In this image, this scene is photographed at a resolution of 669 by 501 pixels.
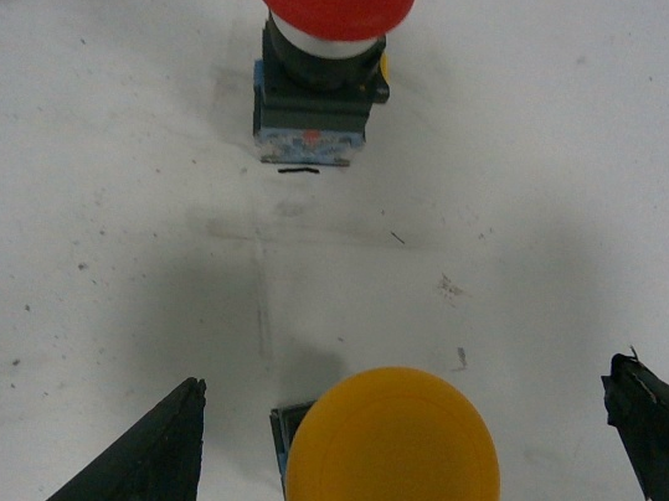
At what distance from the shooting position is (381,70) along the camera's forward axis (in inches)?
5.95

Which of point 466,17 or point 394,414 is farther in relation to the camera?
point 466,17

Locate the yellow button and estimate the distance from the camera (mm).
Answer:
(392,465), 84 mm

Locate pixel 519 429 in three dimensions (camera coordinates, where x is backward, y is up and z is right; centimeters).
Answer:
(-16.9, -6.3, 6.5)

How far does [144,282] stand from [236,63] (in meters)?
0.09

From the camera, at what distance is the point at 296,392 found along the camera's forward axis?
0.16 meters

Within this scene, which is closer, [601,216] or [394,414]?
[394,414]

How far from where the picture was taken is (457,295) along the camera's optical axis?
0.18 metres

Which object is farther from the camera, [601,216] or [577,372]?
[601,216]

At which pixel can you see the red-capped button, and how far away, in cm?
(327,53), 12.8 cm

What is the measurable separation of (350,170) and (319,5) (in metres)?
0.08

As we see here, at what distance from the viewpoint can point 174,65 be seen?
0.616 ft

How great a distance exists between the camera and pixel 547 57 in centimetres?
21.7

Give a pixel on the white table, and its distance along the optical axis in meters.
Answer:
(570,151), 0.205 meters

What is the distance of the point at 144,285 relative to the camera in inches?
6.45

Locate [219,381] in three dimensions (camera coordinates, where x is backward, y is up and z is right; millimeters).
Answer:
(-159, -42, -37)

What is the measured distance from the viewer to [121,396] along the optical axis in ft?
0.50

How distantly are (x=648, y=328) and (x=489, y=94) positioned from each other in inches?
4.46

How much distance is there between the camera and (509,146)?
0.20 meters
